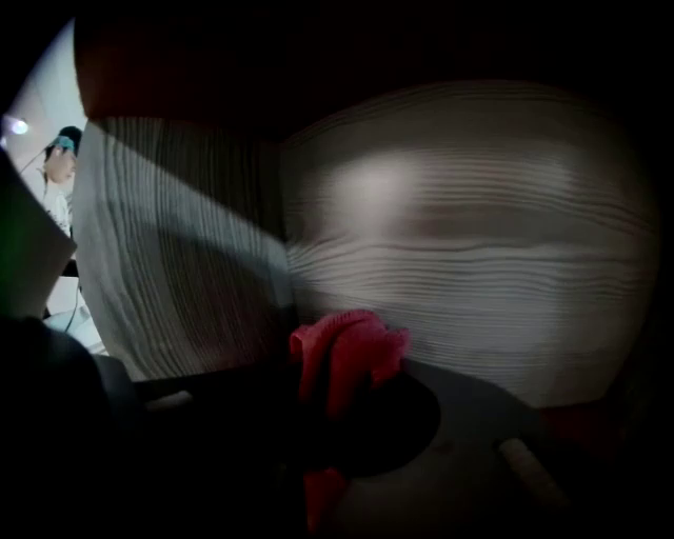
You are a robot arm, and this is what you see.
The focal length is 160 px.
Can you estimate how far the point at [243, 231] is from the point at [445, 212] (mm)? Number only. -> 121
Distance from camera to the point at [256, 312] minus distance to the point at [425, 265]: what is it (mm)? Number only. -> 34
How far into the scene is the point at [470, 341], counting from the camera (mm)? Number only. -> 72
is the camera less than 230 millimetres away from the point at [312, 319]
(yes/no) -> Yes
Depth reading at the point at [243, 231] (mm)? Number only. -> 98
